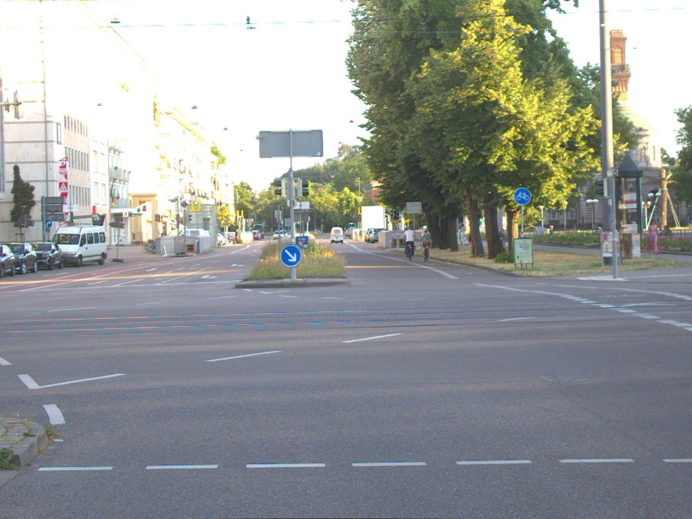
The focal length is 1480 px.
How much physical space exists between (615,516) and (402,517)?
1195mm

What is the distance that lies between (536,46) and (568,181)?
1059cm

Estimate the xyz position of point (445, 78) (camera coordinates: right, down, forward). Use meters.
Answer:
(4.03, -7.23, 59.84)

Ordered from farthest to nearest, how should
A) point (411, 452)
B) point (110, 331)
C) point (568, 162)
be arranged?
point (568, 162) → point (110, 331) → point (411, 452)

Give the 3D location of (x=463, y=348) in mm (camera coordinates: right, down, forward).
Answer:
(1492, 1130, 18858)

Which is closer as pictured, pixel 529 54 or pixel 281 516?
pixel 281 516

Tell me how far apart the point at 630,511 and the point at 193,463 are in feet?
10.5

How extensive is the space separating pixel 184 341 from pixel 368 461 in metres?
10.6

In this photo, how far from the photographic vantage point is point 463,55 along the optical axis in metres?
59.5

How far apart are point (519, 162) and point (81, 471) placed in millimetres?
49112

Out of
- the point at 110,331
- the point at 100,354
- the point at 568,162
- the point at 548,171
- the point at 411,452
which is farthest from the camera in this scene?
the point at 568,162

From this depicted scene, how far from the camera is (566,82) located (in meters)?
60.4

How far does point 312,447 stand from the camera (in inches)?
428

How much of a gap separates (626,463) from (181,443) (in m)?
3.27

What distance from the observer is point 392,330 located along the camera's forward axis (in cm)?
2185

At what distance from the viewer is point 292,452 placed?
1071 centimetres

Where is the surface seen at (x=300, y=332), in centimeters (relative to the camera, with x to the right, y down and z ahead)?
(-68, 108, 2200)

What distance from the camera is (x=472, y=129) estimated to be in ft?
198

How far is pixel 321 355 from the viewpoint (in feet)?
59.6

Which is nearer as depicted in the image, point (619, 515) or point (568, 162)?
point (619, 515)

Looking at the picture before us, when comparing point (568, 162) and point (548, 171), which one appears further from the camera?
point (568, 162)

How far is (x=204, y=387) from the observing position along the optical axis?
48.9ft

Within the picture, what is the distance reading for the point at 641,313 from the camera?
24.2 meters
